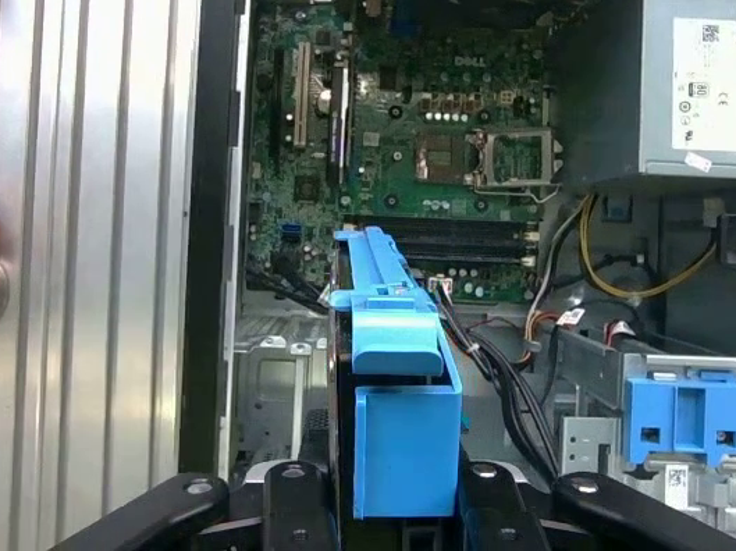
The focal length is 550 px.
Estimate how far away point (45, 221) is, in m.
0.482
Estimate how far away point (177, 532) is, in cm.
9.6
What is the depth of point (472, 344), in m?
0.404
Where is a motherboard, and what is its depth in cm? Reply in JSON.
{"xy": [409, 132], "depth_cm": 46.5}
